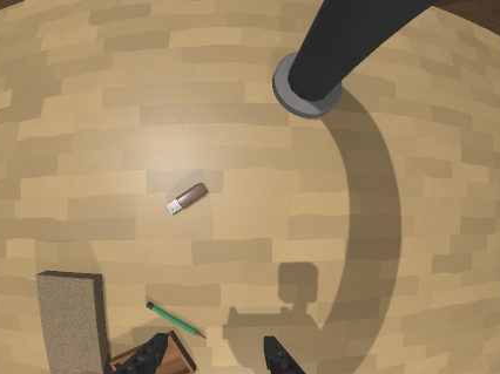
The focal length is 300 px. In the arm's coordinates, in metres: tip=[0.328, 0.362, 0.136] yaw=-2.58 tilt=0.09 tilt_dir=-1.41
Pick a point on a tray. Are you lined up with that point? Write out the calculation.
Tray: at (169, 364)
Going straight down, the gripper lands at: (218, 266)
Gap right in the picture: about -0.065 m
Gap up in the picture: about -0.135 m
Picture right, in the arm's axes = (cos(yaw), sin(yaw)) = (cos(-2.58), sin(-2.58)) = (-0.846, -0.533)
Picture up, in the arm's axes = (-sin(yaw), cos(yaw)) = (0.533, -0.846)
Move = gap right * picture right + gap up * picture up = -0.065 * (-0.846, -0.533) + (-0.135) * (0.533, -0.846) = (-0.017, 0.149) m
Goal = tip + move = (0.328, 0.362) + (-0.017, 0.149) = (0.311, 0.511) m
Length of the move = sqrt((-0.017)^2 + 0.149^2) = 0.150 m
Lined up (within 0.02 m)? 0.150 >= 0.02, so no
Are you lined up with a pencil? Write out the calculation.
Pencil: at (173, 319)
Going straight down, the gripper lands at: (218, 266)
Gap right in the picture: about -0.057 m
Gap up in the picture: about -0.068 m
Picture right, in the arm's axes = (cos(yaw), sin(yaw)) = (cos(-2.58), sin(-2.58)) = (-0.846, -0.533)
Picture up, in the arm's axes = (-sin(yaw), cos(yaw)) = (0.533, -0.846)
Move = gap right * picture right + gap up * picture up = -0.057 * (-0.846, -0.533) + (-0.068) * (0.533, -0.846) = (0.012, 0.088) m
Goal = tip + move = (0.328, 0.362) + (0.012, 0.088) = (0.340, 0.450) m
Length of the move = sqrt(0.012^2 + 0.088^2) = 0.089 m
Lined up (within 0.02 m)? 0.089 >= 0.02, so no
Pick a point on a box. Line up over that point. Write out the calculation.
Box: at (74, 331)
Going straight down, the gripper lands at: (218, 266)
Gap right in the picture: about -0.184 m
Gap up in the picture: about -0.085 m
Picture right, in the arm's axes = (cos(yaw), sin(yaw)) = (cos(-2.58), sin(-2.58)) = (-0.846, -0.533)
Picture up, in the arm's axes = (-sin(yaw), cos(yaw)) = (0.533, -0.846)
Move = gap right * picture right + gap up * picture up = -0.184 * (-0.846, -0.533) + (-0.085) * (0.533, -0.846) = (0.110, 0.170) m
Goal = tip + move = (0.328, 0.362) + (0.110, 0.170) = (0.438, 0.532) m
Length of the move = sqrt(0.110^2 + 0.170^2) = 0.202 m
Lined up to begin with (within 0.02 m)? 0.202 >= 0.02, so no
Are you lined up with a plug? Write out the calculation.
Plug: at (187, 197)
Going straight down, the gripper lands at: (218, 266)
Gap right in the picture: about -0.038 m
Gap up in the picture: about 0.083 m
Picture right, in the arm's axes = (cos(yaw), sin(yaw)) = (cos(-2.58), sin(-2.58)) = (-0.846, -0.533)
Picture up, in the arm's axes = (-sin(yaw), cos(yaw)) = (0.533, -0.846)
Move = gap right * picture right + gap up * picture up = -0.038 * (-0.846, -0.533) + 0.083 * (0.533, -0.846) = (0.076, -0.050) m
Goal = tip + move = (0.328, 0.362) + (0.076, -0.050) = (0.404, 0.312) m
Length of the move = sqrt(0.076^2 + (-0.050)^2) = 0.091 m
Lined up (within 0.02 m)? 0.091 >= 0.02, so no
